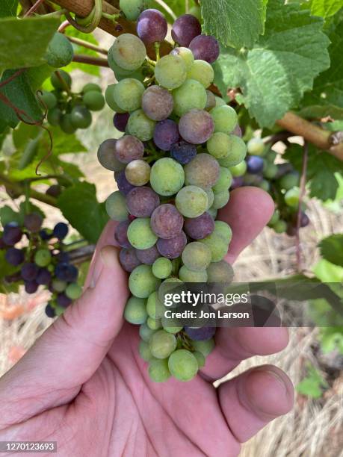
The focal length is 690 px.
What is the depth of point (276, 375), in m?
0.32
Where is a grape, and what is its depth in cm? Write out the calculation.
Location: (128, 51)
Edge pixels: (119, 36), (137, 68)
Size in the image = √((137 − 119)² + (68 − 36)²) = 37 px
Actual size ≈ 1.3 cm
Depth = focal length × actual size ÷ size in the image = 690 × 1.3 ÷ 37 = 24.2 cm
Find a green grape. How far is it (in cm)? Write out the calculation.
Location: (189, 97)
Edge pixels: (174, 110), (202, 86)
Size in the image = √((202 − 174)² + (110 − 86)²) = 37 px
Actual size ≈ 1.3 cm
Depth = focal length × actual size ÷ size in the image = 690 × 1.3 ÷ 37 = 24.2 cm
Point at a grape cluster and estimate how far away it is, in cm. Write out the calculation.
Location: (170, 180)
Edge pixels: (161, 13), (175, 377)
Size in the image = √((175 − 161)² + (377 − 13)²) = 364 px
Actual size ≈ 13.0 cm
Depth = focal length × actual size ÷ size in the image = 690 × 13.0 ÷ 364 = 24.6 cm
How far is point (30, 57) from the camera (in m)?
0.21
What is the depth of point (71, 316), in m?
0.30
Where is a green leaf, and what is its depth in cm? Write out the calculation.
Location: (84, 210)
Edge pixels: (71, 186), (98, 238)
Size in the image = √((98 − 71)² + (238 − 186)²) = 59 px
Actual size ≈ 3.2 cm
Depth = focal length × actual size ÷ size in the image = 690 × 3.2 ÷ 59 = 37.4 cm
